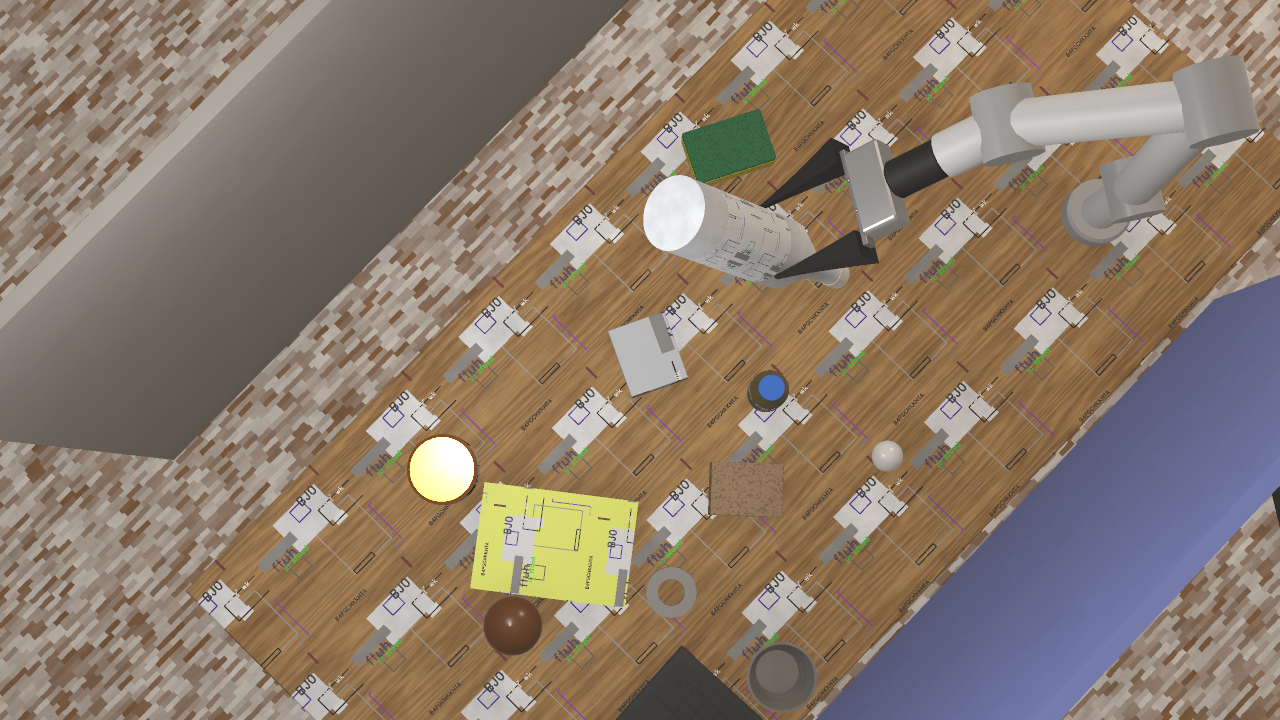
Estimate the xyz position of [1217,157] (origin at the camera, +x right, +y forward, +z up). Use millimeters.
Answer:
(712, 2145, 250)

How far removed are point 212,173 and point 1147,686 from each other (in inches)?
66.32

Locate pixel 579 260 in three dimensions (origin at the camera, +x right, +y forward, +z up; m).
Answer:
(-0.074, 2.136, 0.122)

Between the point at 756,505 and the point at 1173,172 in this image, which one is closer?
the point at 1173,172

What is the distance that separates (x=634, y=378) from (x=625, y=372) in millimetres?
13

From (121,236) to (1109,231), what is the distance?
1.147 meters

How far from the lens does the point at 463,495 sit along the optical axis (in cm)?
207.8

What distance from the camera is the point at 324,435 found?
2.787 meters

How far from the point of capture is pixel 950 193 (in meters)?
2.142

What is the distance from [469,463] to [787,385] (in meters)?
0.390

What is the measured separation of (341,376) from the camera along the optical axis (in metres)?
2.795

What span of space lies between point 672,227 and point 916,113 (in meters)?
0.576

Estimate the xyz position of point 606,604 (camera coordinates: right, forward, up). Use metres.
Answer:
(-0.040, 2.089, -0.294)

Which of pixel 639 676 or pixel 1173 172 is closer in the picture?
pixel 1173 172

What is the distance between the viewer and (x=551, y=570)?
6.864 ft

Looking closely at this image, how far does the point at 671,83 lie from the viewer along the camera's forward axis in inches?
111.63

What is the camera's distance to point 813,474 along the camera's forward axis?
6.929 ft

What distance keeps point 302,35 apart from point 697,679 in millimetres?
873

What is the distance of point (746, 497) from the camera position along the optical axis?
203.5 centimetres

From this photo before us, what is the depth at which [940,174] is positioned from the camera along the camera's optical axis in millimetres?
1687

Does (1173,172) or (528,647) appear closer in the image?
(1173,172)
